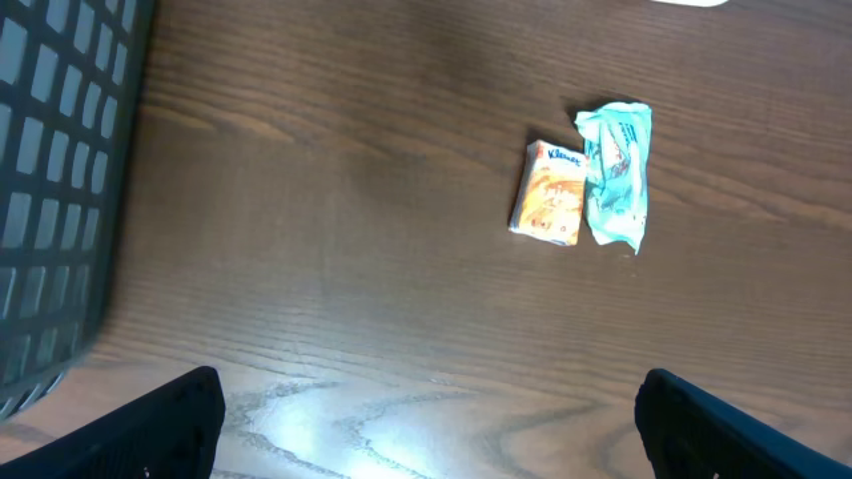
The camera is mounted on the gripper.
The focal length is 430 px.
[request] Reading the photo as a north-up map, which of the teal packet @ (614, 127) or the orange packet @ (549, 205) would you reach first when walking in from its northern edge?
[reply] The teal packet.
[request] If x were measured rightward from the left edge, which of the teal packet @ (614, 127) and the image centre would have the higher x, the centre or the object?
[reply] The object.
